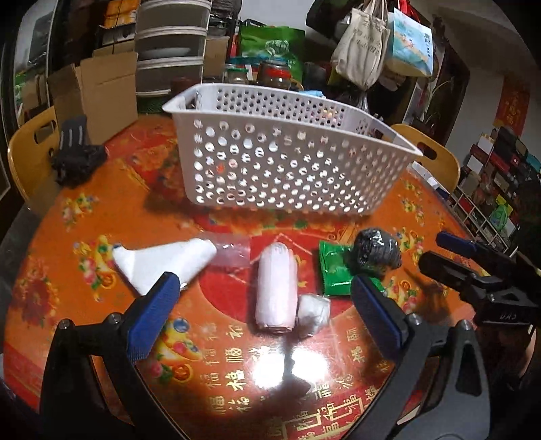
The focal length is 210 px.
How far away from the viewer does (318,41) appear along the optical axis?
1.051 meters

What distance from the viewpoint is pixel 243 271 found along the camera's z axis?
0.193 meters

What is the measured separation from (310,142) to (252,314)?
16.3cm

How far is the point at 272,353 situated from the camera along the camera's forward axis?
13.8 cm

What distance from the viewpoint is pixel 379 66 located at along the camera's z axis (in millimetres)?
658

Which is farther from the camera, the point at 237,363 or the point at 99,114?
the point at 99,114

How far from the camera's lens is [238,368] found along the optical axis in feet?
0.409

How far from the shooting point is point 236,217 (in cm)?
24.6

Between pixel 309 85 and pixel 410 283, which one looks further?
pixel 309 85

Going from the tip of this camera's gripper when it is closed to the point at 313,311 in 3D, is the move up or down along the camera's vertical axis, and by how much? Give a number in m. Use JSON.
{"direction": "down", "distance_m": 0.041}

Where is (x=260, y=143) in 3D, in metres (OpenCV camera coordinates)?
(-0.004, -0.062, 0.177)

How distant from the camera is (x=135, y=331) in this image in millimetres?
60

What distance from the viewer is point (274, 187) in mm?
217

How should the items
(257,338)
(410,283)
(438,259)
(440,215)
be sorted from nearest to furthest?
(438,259) < (257,338) < (410,283) < (440,215)

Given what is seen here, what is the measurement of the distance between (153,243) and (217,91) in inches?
10.40

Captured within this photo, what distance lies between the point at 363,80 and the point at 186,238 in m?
0.972

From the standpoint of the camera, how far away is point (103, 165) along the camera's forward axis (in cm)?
28.3

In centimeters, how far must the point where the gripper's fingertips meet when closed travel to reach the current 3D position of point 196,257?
5.9

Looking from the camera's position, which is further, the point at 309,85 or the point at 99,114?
the point at 309,85

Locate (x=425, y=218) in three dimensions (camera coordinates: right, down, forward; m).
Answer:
(0.316, 0.010, 0.319)

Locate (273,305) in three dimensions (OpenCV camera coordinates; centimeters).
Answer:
(0.6, 6.8, 14.5)

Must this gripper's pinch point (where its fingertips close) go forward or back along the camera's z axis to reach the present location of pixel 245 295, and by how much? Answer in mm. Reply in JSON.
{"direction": "forward", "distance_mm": 45}

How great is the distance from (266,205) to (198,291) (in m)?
0.123

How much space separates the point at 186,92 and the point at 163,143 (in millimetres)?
186

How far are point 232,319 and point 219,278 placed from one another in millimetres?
42

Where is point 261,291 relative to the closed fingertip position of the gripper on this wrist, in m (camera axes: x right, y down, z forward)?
(-0.002, 0.026, 0.025)

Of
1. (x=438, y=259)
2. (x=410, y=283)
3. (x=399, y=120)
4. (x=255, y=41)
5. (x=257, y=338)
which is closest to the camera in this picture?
(x=438, y=259)
